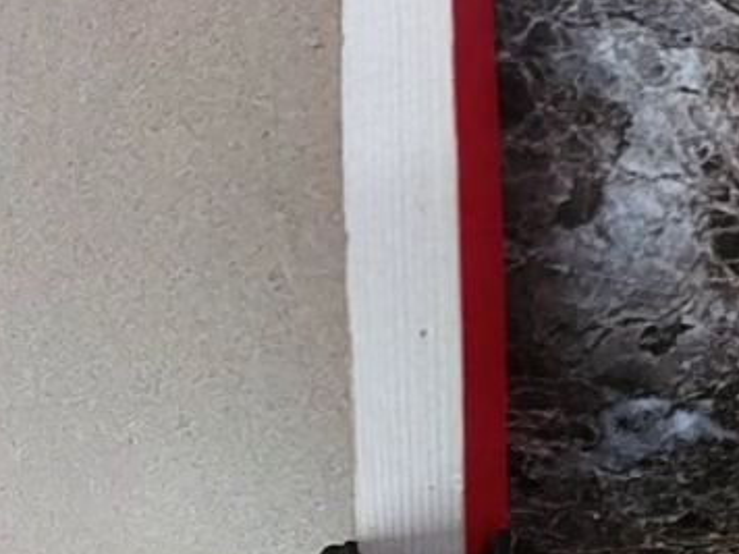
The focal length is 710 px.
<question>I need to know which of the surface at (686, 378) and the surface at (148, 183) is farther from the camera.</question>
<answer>the surface at (148, 183)</answer>
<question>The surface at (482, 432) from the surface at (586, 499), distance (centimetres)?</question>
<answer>Somewhere around 2.3 centimetres.</answer>
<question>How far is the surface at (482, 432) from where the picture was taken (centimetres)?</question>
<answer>I'd say 9.0 centimetres.</answer>
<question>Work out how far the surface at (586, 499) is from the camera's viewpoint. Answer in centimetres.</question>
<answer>9.8 centimetres.</answer>
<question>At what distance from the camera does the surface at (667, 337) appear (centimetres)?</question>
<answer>Approximately 9.3 centimetres.</answer>
